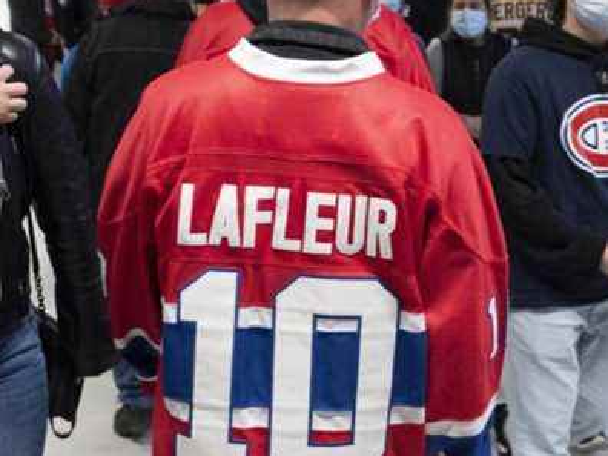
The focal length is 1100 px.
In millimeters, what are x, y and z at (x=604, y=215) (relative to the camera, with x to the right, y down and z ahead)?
(754, -31, 2817)

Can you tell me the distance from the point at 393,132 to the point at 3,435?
896 mm

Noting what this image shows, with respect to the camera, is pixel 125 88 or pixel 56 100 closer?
pixel 56 100

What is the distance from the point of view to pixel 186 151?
145 cm

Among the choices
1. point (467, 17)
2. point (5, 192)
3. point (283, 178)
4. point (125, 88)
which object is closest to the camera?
point (283, 178)

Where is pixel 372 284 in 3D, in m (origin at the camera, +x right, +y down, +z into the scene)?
(0.09, 0.07, 1.42)

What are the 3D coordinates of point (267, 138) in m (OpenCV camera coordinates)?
(-0.05, -0.11, 1.40)

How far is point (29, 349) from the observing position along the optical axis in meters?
1.92

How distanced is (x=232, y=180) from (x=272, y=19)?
9.0 inches

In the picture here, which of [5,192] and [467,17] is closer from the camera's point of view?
[5,192]

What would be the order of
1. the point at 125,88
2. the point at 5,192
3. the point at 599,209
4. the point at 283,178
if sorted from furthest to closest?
the point at 125,88
the point at 599,209
the point at 5,192
the point at 283,178

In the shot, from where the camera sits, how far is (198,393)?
1459 millimetres

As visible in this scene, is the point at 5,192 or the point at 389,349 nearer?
the point at 389,349

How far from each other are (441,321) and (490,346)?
87mm

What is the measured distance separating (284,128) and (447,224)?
238mm

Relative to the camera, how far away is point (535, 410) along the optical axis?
2.86 meters

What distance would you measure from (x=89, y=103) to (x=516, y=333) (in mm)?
1676

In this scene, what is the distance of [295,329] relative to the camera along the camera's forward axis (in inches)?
55.9

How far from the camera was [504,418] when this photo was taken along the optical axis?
3.54m

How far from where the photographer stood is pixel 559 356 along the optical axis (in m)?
2.87

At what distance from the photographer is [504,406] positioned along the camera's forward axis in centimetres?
360

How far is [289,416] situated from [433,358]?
0.20 meters

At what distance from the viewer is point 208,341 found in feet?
4.74
